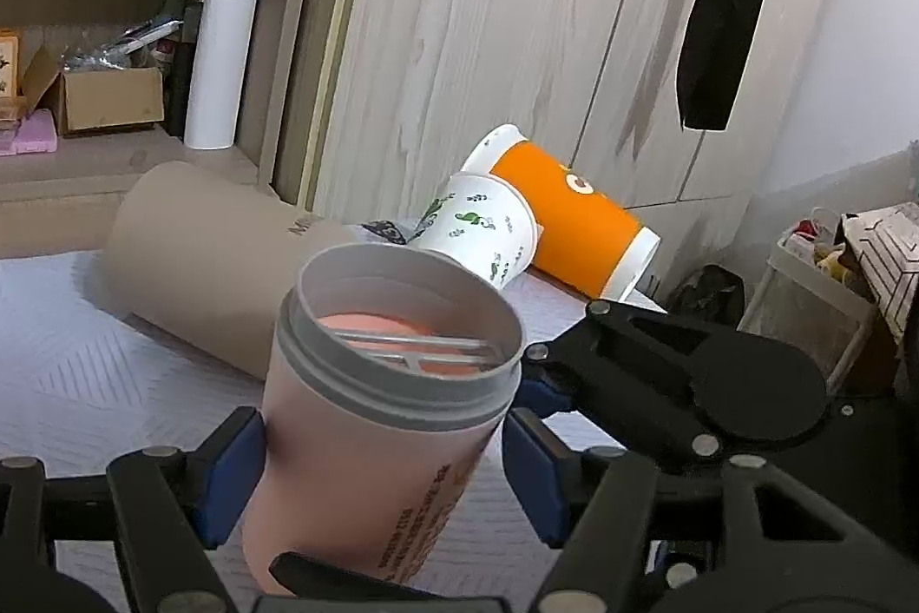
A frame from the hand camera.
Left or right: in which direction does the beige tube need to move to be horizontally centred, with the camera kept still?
right
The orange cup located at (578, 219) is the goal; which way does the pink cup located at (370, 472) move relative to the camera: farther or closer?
farther
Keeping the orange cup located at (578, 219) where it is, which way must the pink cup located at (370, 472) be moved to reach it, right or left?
right
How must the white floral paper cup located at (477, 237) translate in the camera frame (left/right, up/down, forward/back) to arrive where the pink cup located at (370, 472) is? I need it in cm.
left 5.5, down 6.2, back 20.4
